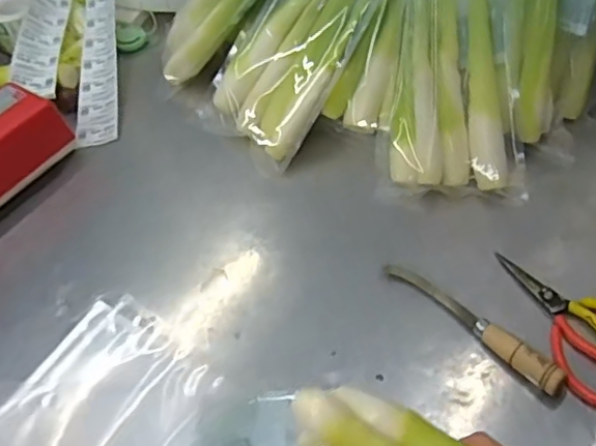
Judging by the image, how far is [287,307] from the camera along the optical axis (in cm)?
66.6

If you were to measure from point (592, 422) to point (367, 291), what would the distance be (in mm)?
242

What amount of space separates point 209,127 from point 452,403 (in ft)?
1.518

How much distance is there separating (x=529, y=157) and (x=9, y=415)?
0.590 meters

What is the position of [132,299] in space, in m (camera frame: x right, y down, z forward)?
(-0.169, 0.077, 0.703)

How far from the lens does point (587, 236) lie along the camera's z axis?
69.2cm

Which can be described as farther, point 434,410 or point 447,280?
point 447,280

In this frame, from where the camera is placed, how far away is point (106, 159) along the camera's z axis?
853 mm

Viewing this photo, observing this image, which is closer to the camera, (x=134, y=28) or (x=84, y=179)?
(x=84, y=179)

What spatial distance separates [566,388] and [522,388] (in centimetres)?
3.9

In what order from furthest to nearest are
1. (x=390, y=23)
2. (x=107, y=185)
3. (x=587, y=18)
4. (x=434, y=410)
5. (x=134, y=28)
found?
(x=134, y=28) → (x=107, y=185) → (x=390, y=23) → (x=587, y=18) → (x=434, y=410)

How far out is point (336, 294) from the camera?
2.163ft

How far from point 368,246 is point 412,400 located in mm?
170

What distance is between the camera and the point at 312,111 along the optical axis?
75.9cm

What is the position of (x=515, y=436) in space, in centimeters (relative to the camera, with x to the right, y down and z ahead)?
(19.5, 18.8, 55.4)

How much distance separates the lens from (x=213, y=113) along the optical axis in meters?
0.849

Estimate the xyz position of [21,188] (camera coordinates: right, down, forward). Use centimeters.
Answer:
(-32.8, -4.6, 81.0)

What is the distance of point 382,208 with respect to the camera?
0.714 metres

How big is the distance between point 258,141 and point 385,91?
0.170 metres

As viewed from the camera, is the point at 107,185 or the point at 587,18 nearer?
the point at 587,18

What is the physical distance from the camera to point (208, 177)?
791 mm

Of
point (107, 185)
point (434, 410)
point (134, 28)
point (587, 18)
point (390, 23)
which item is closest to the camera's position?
point (434, 410)

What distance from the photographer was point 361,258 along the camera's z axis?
67.6 centimetres
